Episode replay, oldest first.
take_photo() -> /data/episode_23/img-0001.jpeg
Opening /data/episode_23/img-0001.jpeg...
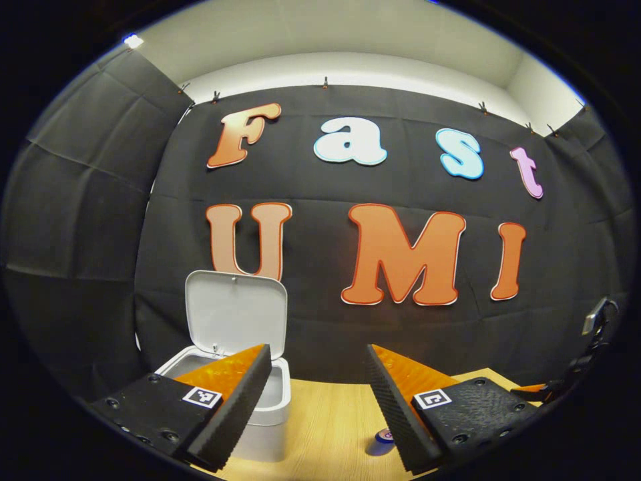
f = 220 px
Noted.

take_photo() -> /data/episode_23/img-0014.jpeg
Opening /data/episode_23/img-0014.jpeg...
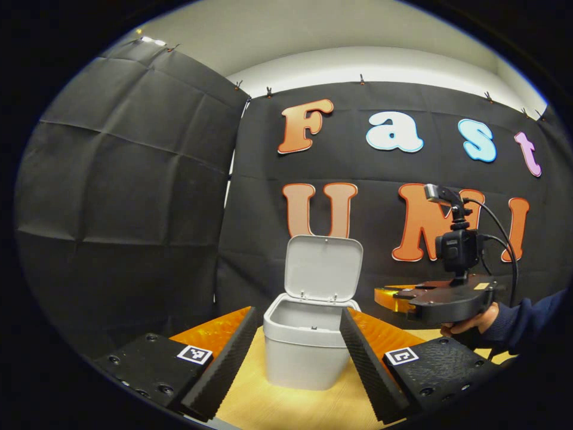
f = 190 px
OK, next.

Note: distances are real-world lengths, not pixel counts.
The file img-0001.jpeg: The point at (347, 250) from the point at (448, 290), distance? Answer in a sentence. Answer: It comes to 36.3 centimetres.
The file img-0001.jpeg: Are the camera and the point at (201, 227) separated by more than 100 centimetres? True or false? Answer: False.
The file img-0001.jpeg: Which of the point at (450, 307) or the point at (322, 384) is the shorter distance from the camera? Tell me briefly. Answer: Closer: the point at (450, 307)
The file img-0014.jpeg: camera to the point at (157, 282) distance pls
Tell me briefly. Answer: 60.4 centimetres.
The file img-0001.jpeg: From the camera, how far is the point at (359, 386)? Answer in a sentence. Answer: Its depth is about 67.0 centimetres.
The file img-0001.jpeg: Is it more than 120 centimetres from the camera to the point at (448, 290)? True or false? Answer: False.
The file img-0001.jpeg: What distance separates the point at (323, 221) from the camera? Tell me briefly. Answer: Approximately 64.0 centimetres.
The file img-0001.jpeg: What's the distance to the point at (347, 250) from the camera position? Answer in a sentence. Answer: The point at (347, 250) sits about 62.9 centimetres away.
